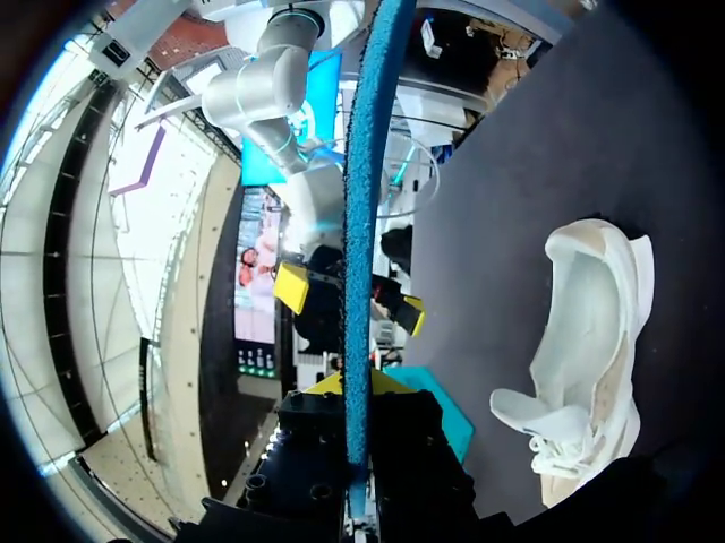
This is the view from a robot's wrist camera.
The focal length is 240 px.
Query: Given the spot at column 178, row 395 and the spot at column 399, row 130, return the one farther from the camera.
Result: The spot at column 178, row 395
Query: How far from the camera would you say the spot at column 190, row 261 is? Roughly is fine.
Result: ~4.4 m
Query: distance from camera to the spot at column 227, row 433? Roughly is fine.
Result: ~4.6 m
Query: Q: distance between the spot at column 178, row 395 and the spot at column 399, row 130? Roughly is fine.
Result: ~6.5 m
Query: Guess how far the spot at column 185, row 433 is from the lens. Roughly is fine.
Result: ~3.5 m
